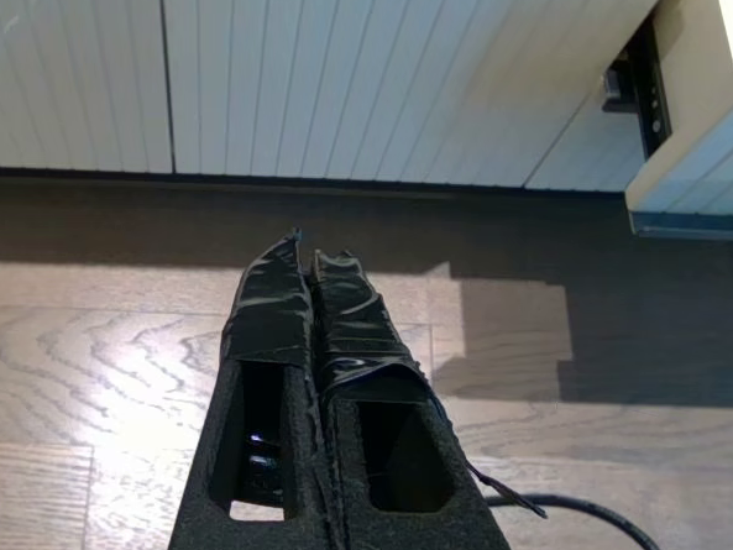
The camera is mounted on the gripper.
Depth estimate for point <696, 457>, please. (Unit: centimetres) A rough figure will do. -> 80 centimetres
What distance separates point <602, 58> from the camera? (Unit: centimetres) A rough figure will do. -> 58 centimetres
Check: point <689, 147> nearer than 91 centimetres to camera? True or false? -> True
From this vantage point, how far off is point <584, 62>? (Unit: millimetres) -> 577 millimetres
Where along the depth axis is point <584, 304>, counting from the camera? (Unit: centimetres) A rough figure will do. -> 84 centimetres
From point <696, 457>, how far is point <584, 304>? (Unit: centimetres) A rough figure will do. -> 17 centimetres
